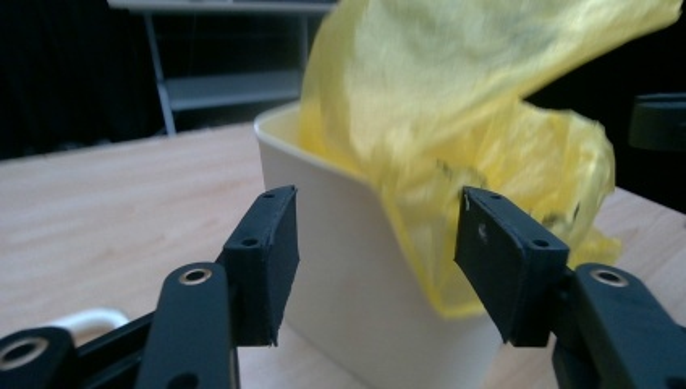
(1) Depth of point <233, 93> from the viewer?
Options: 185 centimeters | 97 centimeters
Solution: 185 centimeters
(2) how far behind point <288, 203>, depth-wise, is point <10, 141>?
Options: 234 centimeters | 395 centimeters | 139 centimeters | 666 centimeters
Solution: 139 centimeters
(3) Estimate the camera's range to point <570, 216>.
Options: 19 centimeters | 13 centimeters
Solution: 13 centimeters
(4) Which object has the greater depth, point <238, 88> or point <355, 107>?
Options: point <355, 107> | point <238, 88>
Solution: point <238, 88>
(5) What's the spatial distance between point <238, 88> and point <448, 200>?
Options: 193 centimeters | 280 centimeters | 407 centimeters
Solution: 193 centimeters
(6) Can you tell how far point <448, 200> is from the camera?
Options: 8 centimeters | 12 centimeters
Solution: 12 centimeters
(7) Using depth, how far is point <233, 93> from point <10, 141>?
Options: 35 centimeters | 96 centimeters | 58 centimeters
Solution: 96 centimeters
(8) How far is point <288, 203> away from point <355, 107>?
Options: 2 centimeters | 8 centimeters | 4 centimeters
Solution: 8 centimeters
